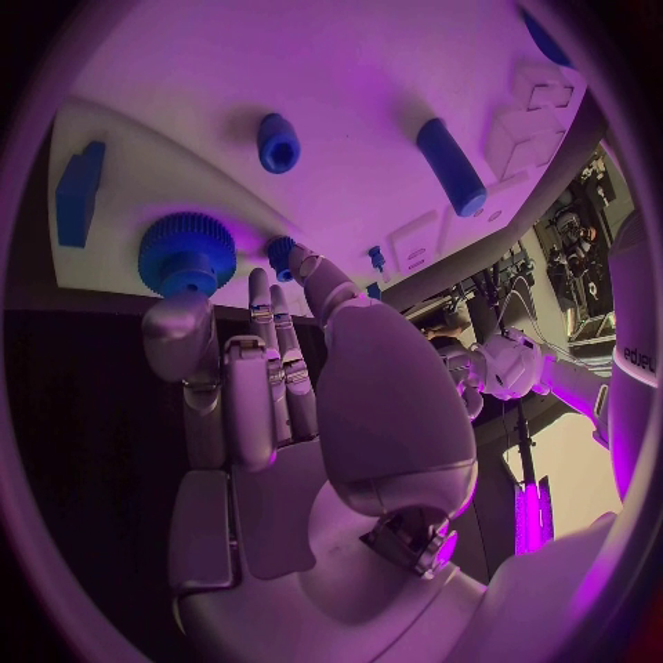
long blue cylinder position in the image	(453,166)
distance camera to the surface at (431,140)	0.059 m.
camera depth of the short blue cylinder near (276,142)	0.043 m.
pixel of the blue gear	(187,252)
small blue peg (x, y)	(282,249)
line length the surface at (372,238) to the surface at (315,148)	0.111 m.
